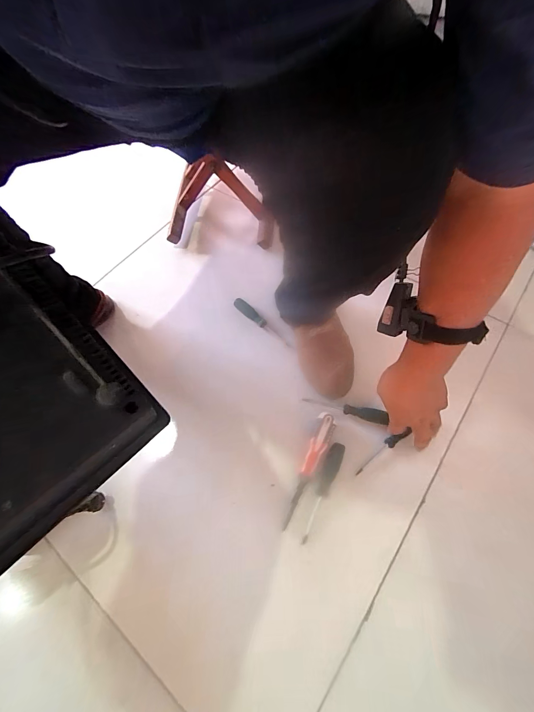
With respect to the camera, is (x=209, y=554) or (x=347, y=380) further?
(x=347, y=380)

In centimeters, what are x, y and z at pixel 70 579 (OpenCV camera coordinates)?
(-29.5, 33.5, 45.2)

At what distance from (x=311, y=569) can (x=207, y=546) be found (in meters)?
0.161

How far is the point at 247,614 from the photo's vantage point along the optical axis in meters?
0.419

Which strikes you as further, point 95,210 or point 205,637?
point 95,210

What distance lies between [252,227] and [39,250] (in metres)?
0.722

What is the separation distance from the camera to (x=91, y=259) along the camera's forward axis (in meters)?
0.636

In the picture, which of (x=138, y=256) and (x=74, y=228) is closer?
(x=74, y=228)

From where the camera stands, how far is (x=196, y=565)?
0.454 meters

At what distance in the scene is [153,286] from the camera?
2.340 feet

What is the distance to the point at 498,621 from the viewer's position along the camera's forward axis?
16.76 inches

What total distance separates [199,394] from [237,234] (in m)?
0.520

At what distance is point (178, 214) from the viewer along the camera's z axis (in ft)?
2.405

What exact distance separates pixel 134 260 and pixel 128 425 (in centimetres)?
56.8

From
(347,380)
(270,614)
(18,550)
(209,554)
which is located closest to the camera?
(18,550)

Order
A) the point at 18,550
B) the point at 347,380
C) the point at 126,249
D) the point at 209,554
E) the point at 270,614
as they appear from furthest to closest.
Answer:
the point at 126,249
the point at 347,380
the point at 209,554
the point at 270,614
the point at 18,550

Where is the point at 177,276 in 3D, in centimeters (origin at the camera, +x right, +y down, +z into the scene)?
(-22.0, -19.4, 74.0)

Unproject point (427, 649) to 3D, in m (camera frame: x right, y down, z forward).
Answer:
(0.219, 0.401, 0.412)

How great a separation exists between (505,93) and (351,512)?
489 mm

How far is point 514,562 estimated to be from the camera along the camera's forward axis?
0.455 meters

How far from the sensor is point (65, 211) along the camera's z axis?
60.3cm

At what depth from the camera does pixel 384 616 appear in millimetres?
445

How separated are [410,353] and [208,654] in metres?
0.484
